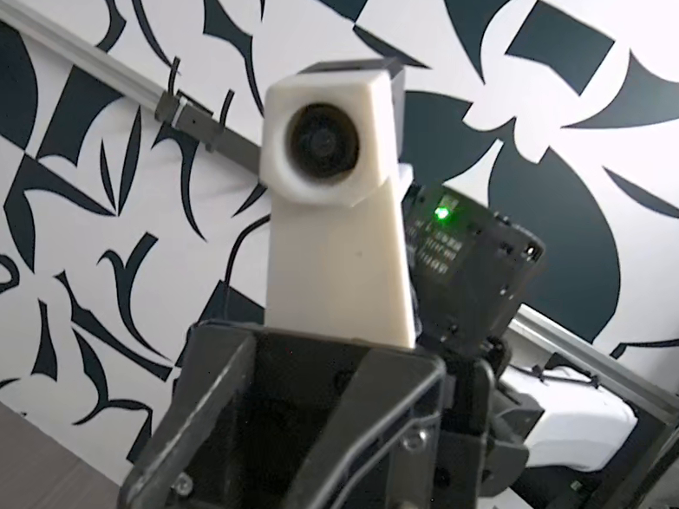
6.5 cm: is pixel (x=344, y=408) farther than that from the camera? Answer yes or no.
yes
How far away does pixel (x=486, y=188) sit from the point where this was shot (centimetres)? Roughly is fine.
Roughly 76 cm.
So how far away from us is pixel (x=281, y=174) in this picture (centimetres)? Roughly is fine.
I'd estimate 17 cm.
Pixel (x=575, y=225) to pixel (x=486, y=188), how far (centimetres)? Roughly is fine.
My estimate is 11 cm.
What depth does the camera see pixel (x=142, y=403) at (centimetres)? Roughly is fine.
Around 78 cm.
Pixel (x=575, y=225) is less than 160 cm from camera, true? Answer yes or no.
yes
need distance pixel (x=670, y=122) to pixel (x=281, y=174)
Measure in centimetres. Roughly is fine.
About 69 cm.
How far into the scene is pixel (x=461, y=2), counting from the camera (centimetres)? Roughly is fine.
About 75 cm from the camera.
